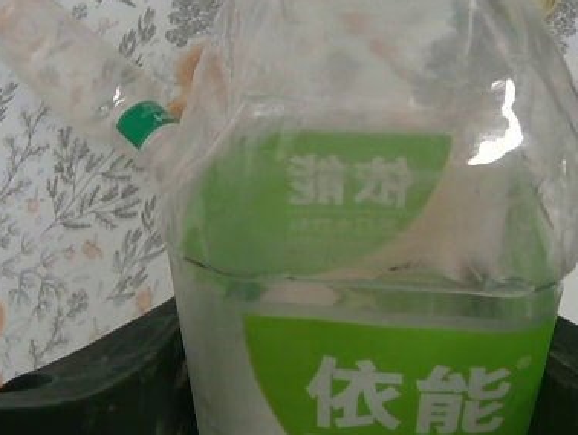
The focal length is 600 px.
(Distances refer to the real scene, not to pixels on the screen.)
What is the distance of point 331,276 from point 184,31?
0.45m

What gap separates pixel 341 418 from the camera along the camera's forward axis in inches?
3.10

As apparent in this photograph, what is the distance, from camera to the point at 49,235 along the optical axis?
49.3 cm

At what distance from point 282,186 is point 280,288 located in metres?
0.01

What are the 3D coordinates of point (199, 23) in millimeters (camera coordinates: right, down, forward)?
(-70, -154, 479)

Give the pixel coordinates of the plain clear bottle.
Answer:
(75, 71)

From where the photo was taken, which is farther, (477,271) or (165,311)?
(165,311)

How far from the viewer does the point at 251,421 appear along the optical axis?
3.31 inches

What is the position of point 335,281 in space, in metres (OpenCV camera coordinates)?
(0.006, 0.007, 0.071)

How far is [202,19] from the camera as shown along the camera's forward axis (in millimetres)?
479

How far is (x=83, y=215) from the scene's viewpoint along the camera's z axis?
1.591 ft

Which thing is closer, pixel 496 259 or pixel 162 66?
pixel 496 259

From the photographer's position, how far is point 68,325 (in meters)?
0.47

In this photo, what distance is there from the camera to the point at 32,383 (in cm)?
7.7

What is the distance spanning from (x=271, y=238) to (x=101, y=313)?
0.42 metres

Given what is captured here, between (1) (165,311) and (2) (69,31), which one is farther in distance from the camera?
(2) (69,31)

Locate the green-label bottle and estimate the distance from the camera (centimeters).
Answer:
(372, 285), 7.0 centimeters

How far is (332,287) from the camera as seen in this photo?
71 mm

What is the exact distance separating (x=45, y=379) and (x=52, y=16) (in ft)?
1.51
